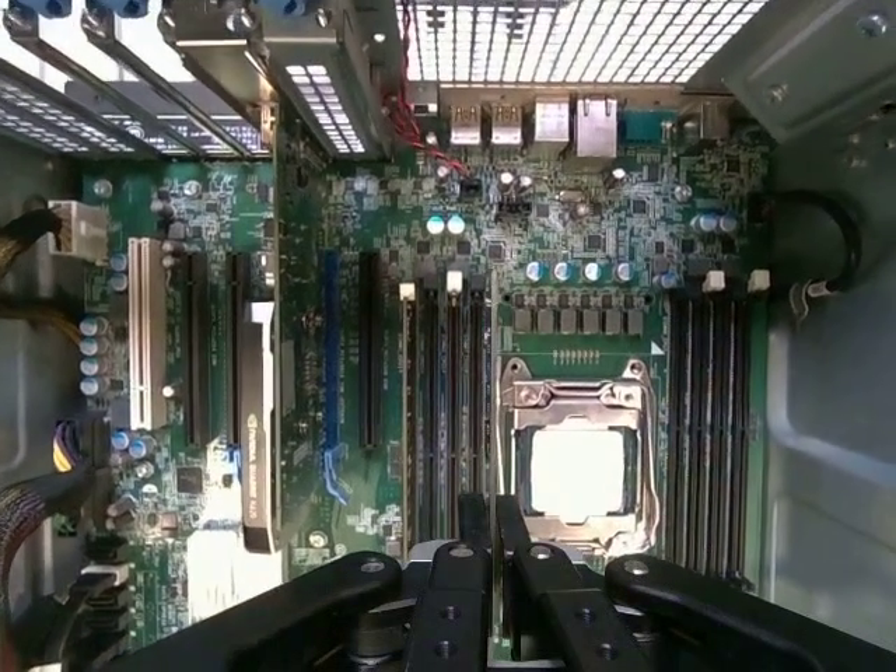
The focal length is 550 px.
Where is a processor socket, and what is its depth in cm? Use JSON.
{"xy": [580, 458], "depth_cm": 25.4}
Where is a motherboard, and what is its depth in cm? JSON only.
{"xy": [331, 353], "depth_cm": 25.7}
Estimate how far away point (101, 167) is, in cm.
25.5
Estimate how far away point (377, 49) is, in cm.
18.5
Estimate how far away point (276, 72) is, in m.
0.16
